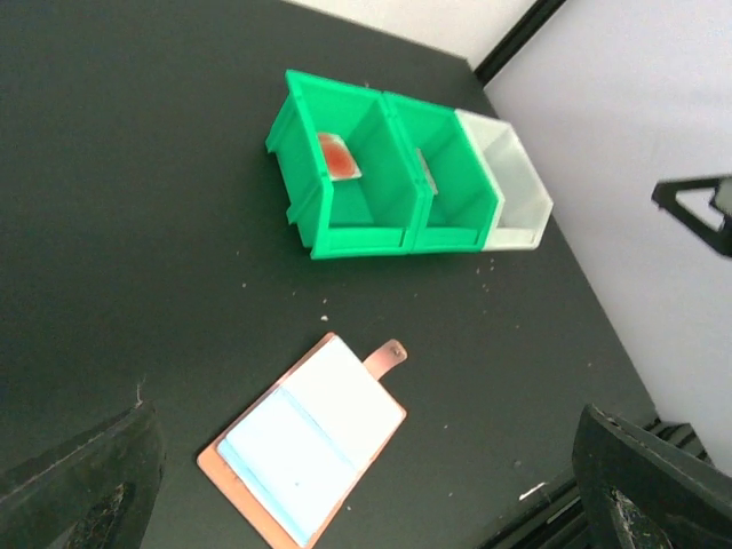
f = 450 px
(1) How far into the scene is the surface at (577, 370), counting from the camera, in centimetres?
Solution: 59.7 cm from the camera.
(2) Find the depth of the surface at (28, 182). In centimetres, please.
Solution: Around 33.7 cm.
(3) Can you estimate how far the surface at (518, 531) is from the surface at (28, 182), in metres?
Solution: Close to 0.524 m.
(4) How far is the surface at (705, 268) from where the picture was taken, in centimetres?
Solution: It's about 65.2 cm away.
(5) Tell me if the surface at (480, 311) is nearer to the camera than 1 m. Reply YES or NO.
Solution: YES
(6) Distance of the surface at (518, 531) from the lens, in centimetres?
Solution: Somewhere near 43.1 cm.
